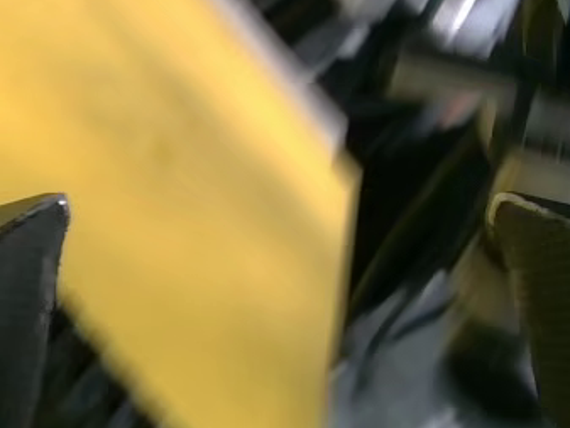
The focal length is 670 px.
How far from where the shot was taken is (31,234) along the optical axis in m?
0.09

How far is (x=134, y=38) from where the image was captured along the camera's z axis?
0.42m

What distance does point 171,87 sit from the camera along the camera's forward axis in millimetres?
426

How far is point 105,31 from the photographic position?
0.39 m

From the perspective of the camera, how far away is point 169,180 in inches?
14.37

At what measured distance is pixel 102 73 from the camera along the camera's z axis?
36.4 cm

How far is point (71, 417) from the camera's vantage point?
0.659ft

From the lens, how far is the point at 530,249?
9.6 centimetres
